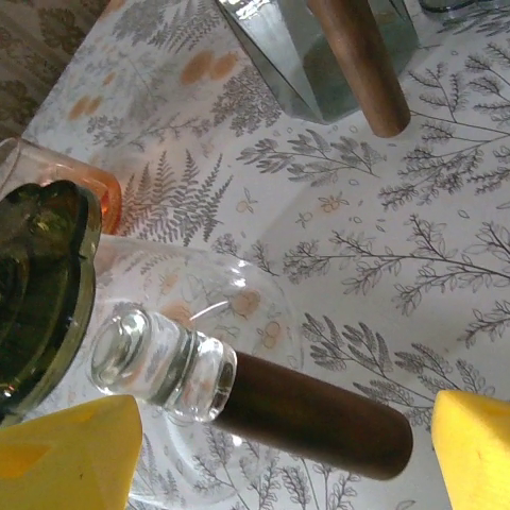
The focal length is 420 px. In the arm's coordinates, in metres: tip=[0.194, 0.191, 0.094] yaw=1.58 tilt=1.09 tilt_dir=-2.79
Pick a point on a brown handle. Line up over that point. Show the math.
Brown handle: at (347, 20)
Going straight down, the gripper lands at: (326, 424)
Offset right in the image ≈ 0.029 m
Offset up in the image ≈ 0.136 m
Image right, in the arm's axes = (cos(yaw), sin(yaw)) = (cos(1.58), sin(1.58)) = (-0.009, 1.000)
Image up, in the arm's axes = (-sin(yaw), cos(yaw)) = (-1.000, -0.009)
Move = offset right · image right + offset up · image up = 0.029 · (-0.009, 1.000) + 0.136 · (-1.000, -0.009) = (-0.136, 0.028) m
Goal = tip + move = (0.194, 0.191) + (-0.136, 0.028) = (0.058, 0.219) m
Distance to move = √((-0.136)² + 0.028²) = 0.139 m
Lined up before the move (within 0.02 m)? 0.139 ≥ 0.02, so no
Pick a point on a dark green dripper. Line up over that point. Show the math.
Dark green dripper: at (15, 271)
Going straight down, the gripper lands at: (326, 424)
Offset right in the image ≈ -0.072 m
Offset up in the image ≈ 0.043 m
Image right, in the arm's axes = (cos(yaw), sin(yaw)) = (cos(1.58), sin(1.58)) = (-0.009, 1.000)
Image up, in the arm's axes = (-sin(yaw), cos(yaw)) = (-1.000, -0.009)
Move = offset right · image right + offset up · image up = -0.072 · (-0.009, 1.000) + 0.043 · (-1.000, -0.009) = (-0.042, -0.072) m
Goal = tip + move = (0.194, 0.191) + (-0.042, -0.072) = (0.152, 0.119) m
Distance to move = √((-0.042)² + (-0.072)²) = 0.083 m
Lined up before the move (within 0.02 m)? 0.083 ≥ 0.02, so no
